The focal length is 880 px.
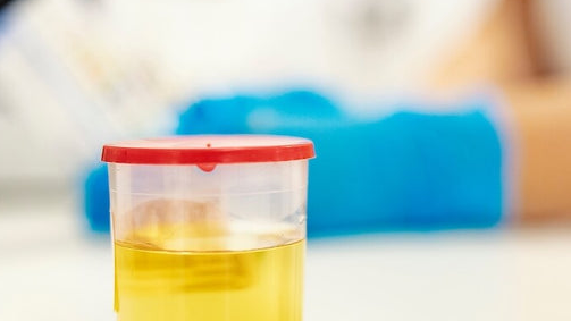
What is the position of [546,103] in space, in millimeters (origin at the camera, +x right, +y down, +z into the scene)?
(207, -45, 700)

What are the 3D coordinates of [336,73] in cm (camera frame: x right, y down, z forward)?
(7, -12, 123)

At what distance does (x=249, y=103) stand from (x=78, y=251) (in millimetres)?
157

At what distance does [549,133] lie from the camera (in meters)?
0.67

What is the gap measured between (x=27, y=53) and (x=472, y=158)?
0.40 meters

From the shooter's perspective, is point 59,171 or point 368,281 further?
point 59,171

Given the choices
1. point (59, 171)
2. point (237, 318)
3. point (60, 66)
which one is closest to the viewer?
point (237, 318)

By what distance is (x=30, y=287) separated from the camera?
1.65 feet

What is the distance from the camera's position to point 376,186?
2.13ft

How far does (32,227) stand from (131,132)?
122 millimetres

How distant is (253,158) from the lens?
290 mm

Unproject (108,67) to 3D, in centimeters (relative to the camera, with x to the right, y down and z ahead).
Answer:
(-16, -8, 80)

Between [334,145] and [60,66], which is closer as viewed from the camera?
[334,145]

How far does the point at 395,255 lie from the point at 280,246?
29 cm

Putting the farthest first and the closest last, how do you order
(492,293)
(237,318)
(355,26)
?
1. (355,26)
2. (492,293)
3. (237,318)

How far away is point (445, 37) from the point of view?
1.29 meters

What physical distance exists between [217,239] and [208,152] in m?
0.04

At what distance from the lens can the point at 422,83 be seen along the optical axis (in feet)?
3.96

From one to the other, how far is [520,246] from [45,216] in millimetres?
409

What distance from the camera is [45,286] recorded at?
0.50 metres

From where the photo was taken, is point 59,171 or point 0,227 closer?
point 0,227

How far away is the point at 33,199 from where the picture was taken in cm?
88

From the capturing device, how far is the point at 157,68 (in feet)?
2.74
